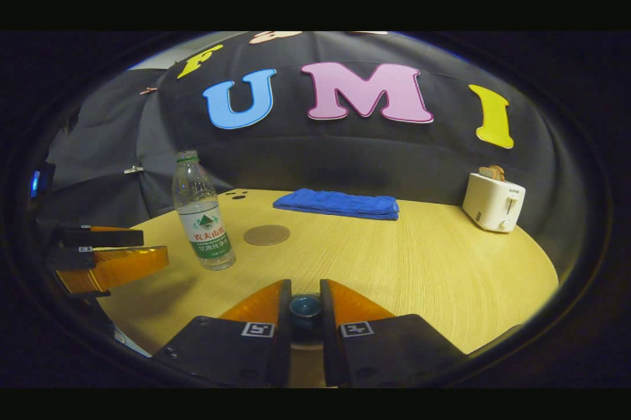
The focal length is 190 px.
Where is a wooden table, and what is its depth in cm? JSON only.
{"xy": [426, 262], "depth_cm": 27.7}
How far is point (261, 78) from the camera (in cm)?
48.5
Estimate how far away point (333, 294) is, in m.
0.11
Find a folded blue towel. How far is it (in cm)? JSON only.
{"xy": [338, 205], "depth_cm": 53.0}
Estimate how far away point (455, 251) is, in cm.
29.1
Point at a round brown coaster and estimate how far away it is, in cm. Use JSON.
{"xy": [267, 234], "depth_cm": 41.6}
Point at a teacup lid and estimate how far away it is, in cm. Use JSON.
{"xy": [304, 307], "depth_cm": 10.5}
